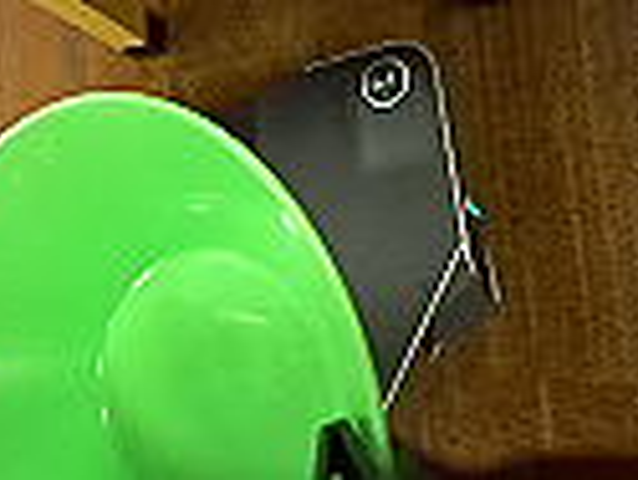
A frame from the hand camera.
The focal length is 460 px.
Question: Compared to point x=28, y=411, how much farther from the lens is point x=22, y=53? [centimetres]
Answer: 97.8 centimeters.

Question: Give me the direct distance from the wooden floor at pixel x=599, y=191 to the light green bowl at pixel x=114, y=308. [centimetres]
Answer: 71.4 centimeters.

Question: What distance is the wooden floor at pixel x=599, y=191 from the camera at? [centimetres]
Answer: 69.7 centimeters.

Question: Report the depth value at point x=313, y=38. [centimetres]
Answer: 85.0 centimeters.

